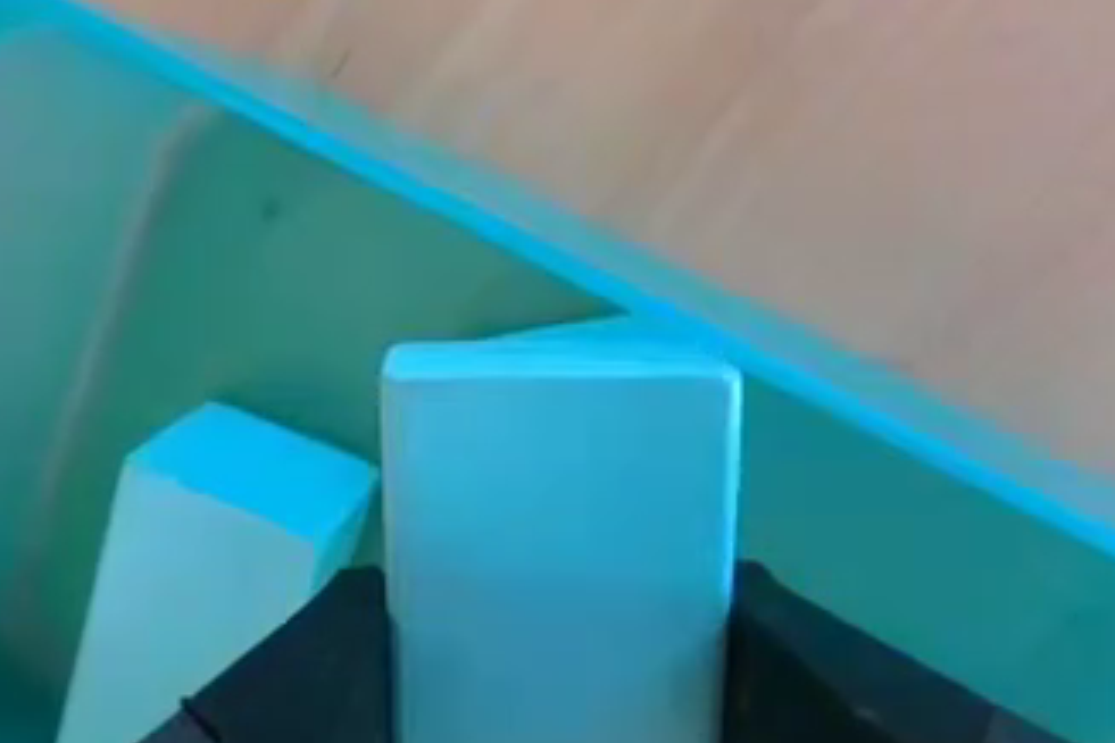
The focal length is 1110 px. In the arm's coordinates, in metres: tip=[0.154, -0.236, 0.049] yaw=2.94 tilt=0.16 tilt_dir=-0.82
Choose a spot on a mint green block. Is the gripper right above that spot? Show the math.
Mint green block: at (564, 489)
Where the gripper would land: (534, 622)
Error right in the image ≈ 0.002 m
Error up in the image ≈ 0.018 m
Image right, in the arm's axes = (cos(yaw), sin(yaw)) = (cos(2.94), sin(2.94)) = (-0.980, 0.200)
Image up, in the arm's axes = (-sin(yaw), cos(yaw)) = (-0.200, -0.980)
Move = error right * image right + error up * image up = 0.002 * (-0.980, 0.200) + 0.018 * (-0.200, -0.980) = (-0.006, -0.017) m
Target = tip + move = (0.154, -0.236) + (-0.006, -0.017) = (0.148, -0.253) m
Distance to move = sqrt((-0.006)^2 + (-0.017)^2) = 0.018 m
Lined up (within 0.02 m)? 0.018 < 0.02, so yes
